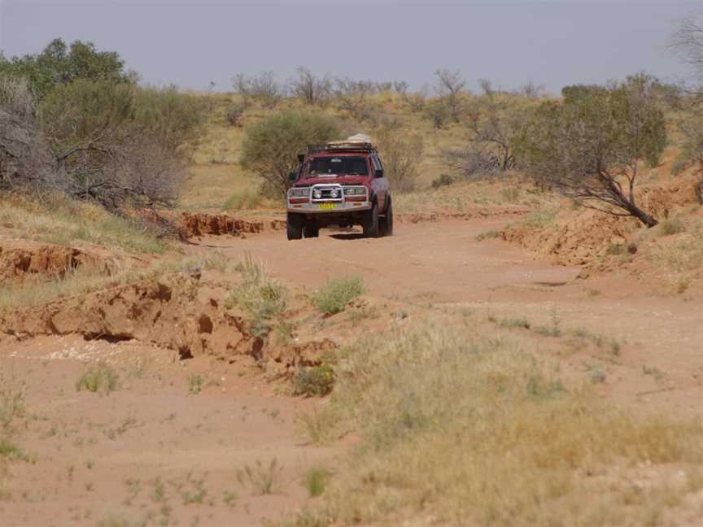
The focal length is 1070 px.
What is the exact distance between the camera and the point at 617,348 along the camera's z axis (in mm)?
9305

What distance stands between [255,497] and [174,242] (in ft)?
49.3

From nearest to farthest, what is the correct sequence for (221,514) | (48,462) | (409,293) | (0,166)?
(221,514)
(48,462)
(409,293)
(0,166)

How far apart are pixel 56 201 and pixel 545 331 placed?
41.6 feet

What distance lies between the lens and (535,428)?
6.68 metres

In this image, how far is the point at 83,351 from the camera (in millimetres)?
13461

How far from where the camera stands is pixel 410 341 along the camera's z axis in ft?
30.6

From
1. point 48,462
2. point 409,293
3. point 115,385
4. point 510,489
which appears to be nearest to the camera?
point 510,489

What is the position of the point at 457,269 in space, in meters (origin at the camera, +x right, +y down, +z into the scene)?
(1.89, 0.11, 19.03)

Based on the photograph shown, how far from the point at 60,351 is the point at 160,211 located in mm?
13562

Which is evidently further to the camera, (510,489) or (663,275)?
(663,275)

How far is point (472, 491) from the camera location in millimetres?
5953

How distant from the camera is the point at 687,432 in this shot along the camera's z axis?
20.5 feet

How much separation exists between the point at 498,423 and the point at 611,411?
73cm

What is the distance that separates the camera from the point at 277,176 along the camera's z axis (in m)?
37.5

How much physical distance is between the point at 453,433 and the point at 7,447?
3.87 metres

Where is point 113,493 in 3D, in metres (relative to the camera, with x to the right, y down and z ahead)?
(-1.71, 1.65, 7.69)

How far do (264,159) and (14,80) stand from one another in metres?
14.0

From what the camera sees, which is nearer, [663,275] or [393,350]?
[393,350]

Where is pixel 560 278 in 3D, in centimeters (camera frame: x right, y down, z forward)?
(354, 26, 1816)

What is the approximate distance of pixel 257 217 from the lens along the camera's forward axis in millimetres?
31266

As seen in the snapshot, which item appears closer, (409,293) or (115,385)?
(115,385)

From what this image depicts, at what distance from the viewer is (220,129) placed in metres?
57.7
